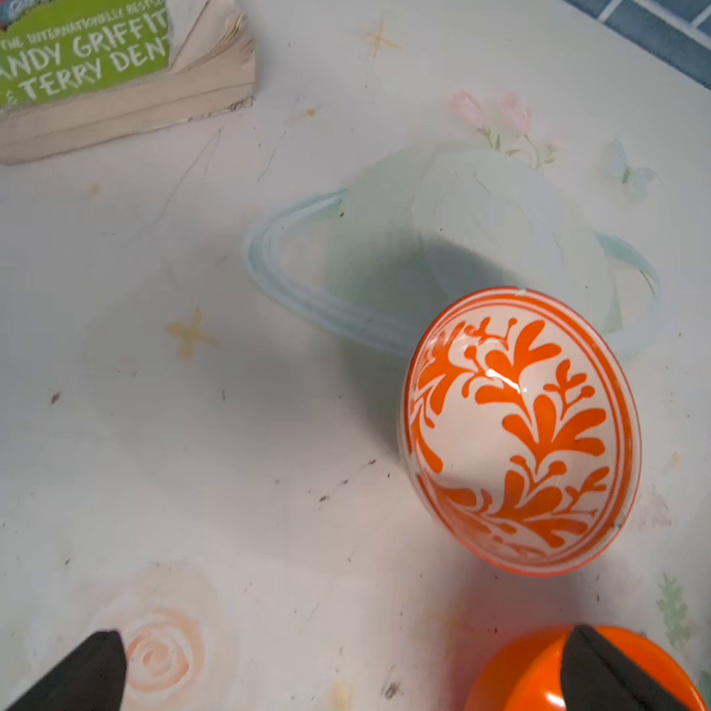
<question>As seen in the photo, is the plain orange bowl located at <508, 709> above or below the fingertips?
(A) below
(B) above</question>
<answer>A</answer>
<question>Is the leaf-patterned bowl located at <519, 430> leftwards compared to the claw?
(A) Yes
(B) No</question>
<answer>B</answer>
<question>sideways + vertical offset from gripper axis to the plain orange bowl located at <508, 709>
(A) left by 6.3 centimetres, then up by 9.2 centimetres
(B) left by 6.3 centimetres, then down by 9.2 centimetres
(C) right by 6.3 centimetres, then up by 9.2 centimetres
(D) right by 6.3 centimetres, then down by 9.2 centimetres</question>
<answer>D</answer>
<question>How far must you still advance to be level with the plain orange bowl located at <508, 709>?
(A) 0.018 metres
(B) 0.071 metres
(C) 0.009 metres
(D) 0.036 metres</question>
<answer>D</answer>
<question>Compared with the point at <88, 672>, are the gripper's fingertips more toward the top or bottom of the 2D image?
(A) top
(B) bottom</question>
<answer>A</answer>
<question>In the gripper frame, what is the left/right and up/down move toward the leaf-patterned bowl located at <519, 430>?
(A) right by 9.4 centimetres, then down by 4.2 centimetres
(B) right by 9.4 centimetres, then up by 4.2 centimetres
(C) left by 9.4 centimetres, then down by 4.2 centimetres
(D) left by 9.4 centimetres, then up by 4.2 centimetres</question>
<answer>A</answer>
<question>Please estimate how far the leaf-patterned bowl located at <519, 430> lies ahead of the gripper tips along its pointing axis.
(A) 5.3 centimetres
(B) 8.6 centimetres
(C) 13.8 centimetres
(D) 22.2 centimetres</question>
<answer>C</answer>
